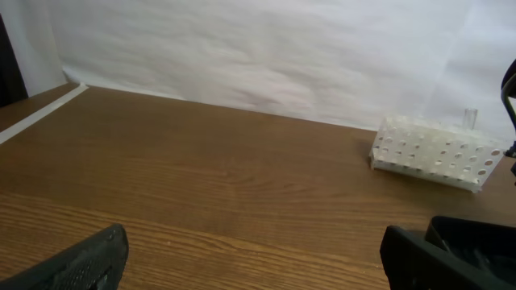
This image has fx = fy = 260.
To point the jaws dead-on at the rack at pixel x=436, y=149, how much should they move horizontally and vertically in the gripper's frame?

Right: 0.294 metres, then down: 0.121 metres.

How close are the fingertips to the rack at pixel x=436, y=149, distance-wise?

0.449 metres.

